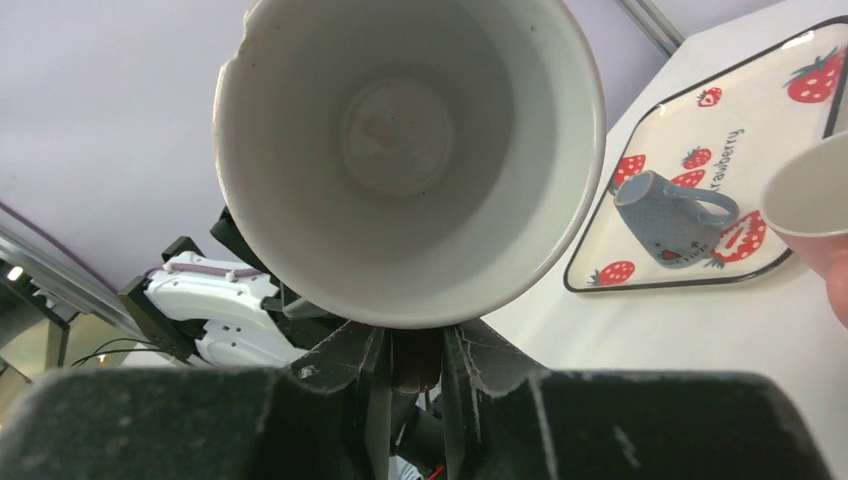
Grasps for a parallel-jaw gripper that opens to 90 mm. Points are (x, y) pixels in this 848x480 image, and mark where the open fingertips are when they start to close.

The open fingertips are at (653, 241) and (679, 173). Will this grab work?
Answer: Yes

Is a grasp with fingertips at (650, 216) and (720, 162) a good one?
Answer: No

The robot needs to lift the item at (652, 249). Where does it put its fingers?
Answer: [[624, 233], [691, 183]]

